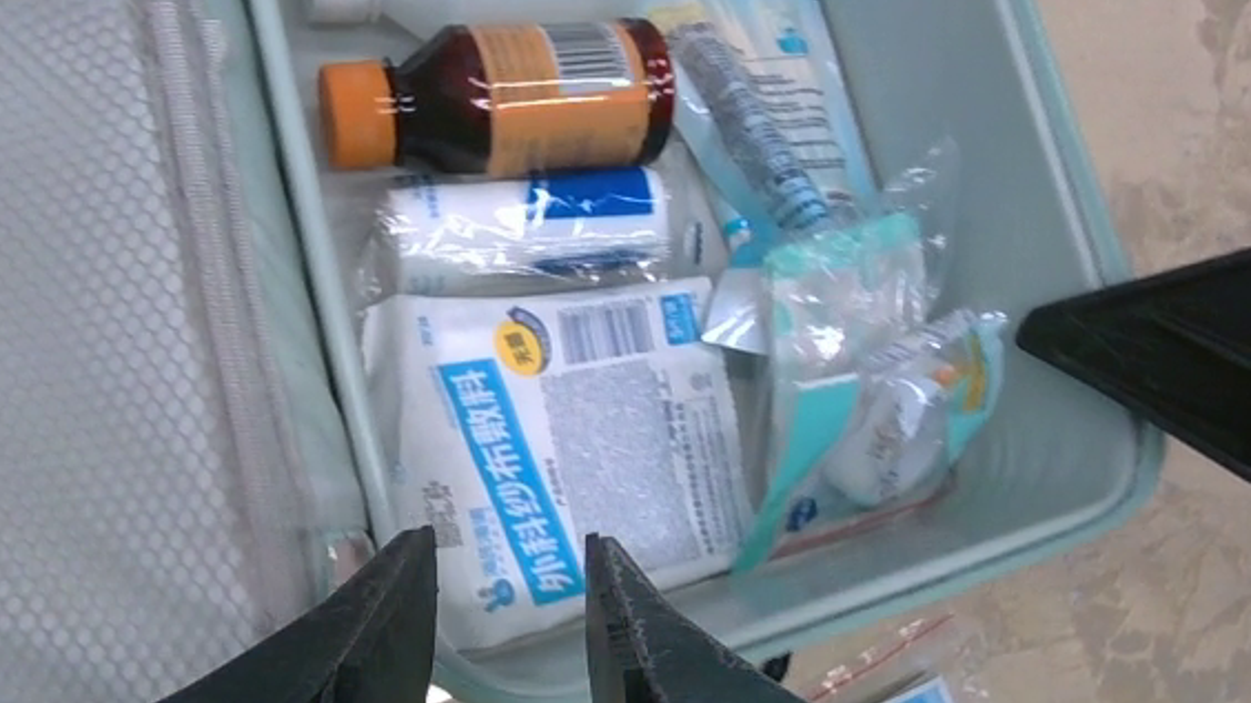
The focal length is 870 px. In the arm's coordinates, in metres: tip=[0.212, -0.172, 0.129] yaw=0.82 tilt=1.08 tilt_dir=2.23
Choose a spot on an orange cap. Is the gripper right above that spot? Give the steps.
Orange cap: pixel (356, 96)
Spot straight below the gripper: (427, 570)
Gap right in the image ≈ -0.027 m
Gap up in the image ≈ 0.128 m
Image right, in the arm's axes = (cos(yaw), sin(yaw)) = (cos(0.82), sin(0.82)) = (0.682, 0.731)
Image up, in the arm's axes = (-sin(yaw), cos(yaw)) = (-0.731, 0.682)
Move = gap right * image right + gap up * image up = -0.027 * (0.682, 0.731) + 0.128 * (-0.731, 0.682) = (-0.112, 0.068) m
Goal = tip + move = (0.212, -0.172) + (-0.112, 0.068) = (0.100, -0.104) m
Length of the move = sqrt((-0.112)^2 + 0.068^2) = 0.131 m
Lined up (within 0.02 m)? 0.131 >= 0.02, so no
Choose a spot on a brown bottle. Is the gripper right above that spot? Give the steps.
Brown bottle: pixel (500, 100)
Spot straight below the gripper: (427, 570)
Gap right in the image ≈ 0.011 m
Gap up in the image ≈ 0.126 m
Image right, in the arm's axes = (cos(yaw), sin(yaw)) = (cos(0.82), sin(0.82)) = (0.682, 0.731)
Image up, in the arm's axes = (-sin(yaw), cos(yaw)) = (-0.731, 0.682)
Move = gap right * image right + gap up * image up = 0.011 * (0.682, 0.731) + 0.126 * (-0.731, 0.682) = (-0.085, 0.094) m
Goal = tip + move = (0.212, -0.172) + (-0.085, 0.094) = (0.127, -0.078) m
Length of the move = sqrt((-0.085)^2 + 0.094^2) = 0.127 m
Lined up (within 0.02 m)? 0.127 >= 0.02, so no
